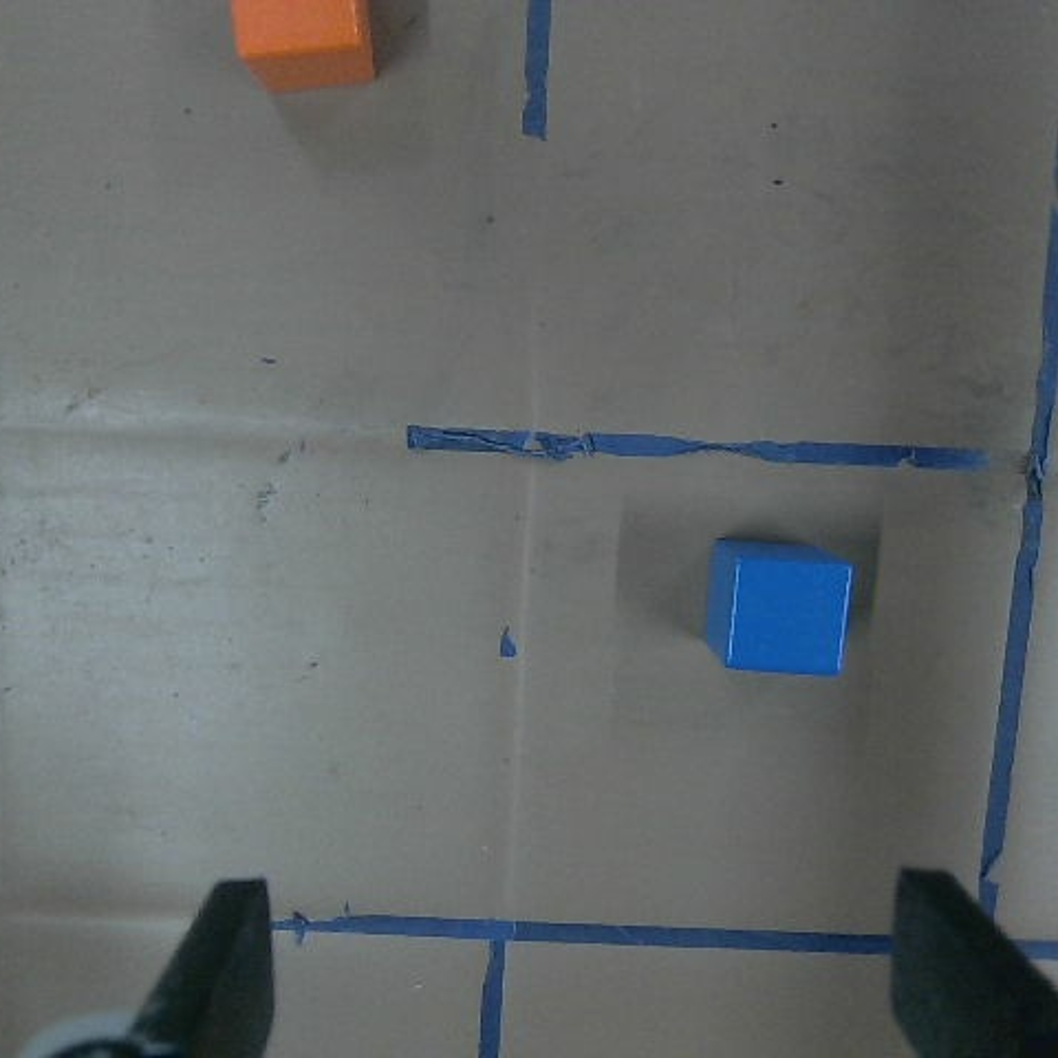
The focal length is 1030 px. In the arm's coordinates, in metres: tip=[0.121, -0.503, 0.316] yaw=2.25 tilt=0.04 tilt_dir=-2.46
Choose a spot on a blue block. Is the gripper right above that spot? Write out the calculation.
Blue block: pixel (776, 600)
Spot straight below the gripper: (529, 606)
Offset right in the picture ~ 0.102 m
Offset up in the picture ~ 0.007 m
Picture right, in the arm's axes = (cos(yaw), sin(yaw)) = (cos(2.25), sin(2.25)) = (-0.628, 0.778)
Picture up, in the arm's axes = (-sin(yaw), cos(yaw)) = (-0.778, -0.628)
Move = offset right * picture right + offset up * picture up = 0.102 * (-0.628, 0.778) + 0.007 * (-0.778, -0.628) = (-0.070, 0.075) m
Target = tip + move = (0.121, -0.503) + (-0.070, 0.075) = (0.051, -0.428) m
Length of the move = sqrt((-0.070)**2 + 0.075**2) = 0.103 m
Lined up (within 0.02 m)? 0.103 >= 0.02, so no
